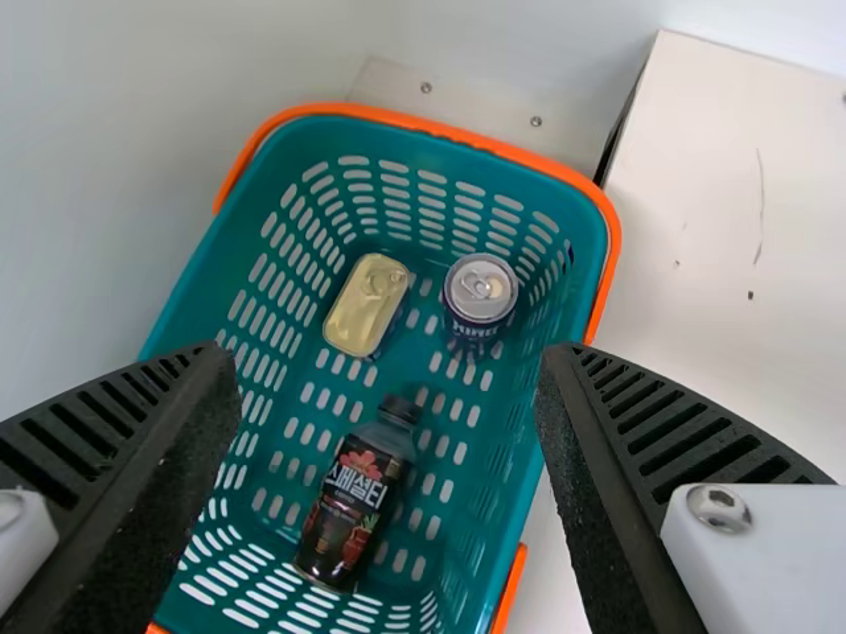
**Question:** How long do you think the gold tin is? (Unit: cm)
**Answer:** 10.2 cm

